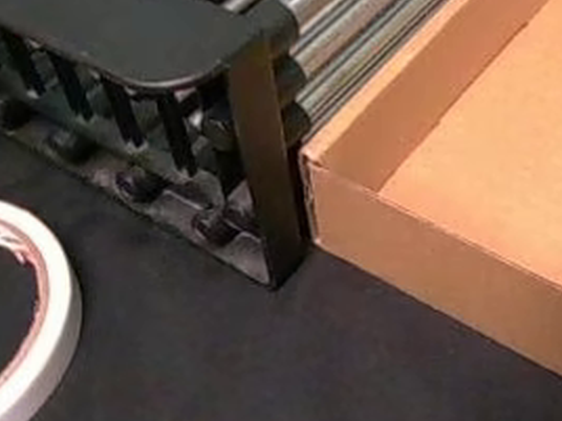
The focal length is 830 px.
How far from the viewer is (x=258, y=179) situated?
215mm

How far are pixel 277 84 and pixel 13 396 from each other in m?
0.106

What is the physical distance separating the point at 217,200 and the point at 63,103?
0.231ft

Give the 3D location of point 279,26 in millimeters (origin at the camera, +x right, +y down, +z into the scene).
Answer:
(0, -44, 203)

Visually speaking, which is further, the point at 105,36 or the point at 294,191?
the point at 294,191

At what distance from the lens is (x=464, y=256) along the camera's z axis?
0.682ft

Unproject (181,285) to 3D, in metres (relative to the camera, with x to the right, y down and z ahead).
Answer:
(-0.029, 0.023, 0.254)

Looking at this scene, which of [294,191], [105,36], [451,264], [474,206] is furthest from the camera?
[474,206]

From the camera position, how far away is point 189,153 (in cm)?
25.1

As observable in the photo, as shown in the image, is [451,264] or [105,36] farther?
[451,264]

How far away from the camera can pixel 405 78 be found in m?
0.252

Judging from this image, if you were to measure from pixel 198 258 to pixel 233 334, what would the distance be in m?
0.031

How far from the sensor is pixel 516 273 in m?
0.197

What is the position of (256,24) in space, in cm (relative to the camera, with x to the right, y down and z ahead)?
(-0.5, -4.1, 18.9)

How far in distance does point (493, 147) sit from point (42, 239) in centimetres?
14.6

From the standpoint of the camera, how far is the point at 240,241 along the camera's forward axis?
25.6cm

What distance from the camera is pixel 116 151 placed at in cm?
27.0

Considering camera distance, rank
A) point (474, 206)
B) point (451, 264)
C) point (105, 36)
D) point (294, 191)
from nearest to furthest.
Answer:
point (105, 36) → point (451, 264) → point (294, 191) → point (474, 206)

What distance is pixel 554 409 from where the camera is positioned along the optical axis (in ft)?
0.684

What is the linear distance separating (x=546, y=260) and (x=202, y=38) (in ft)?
0.400

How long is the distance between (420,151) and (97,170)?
107 mm

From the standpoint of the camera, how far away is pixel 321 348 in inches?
9.14
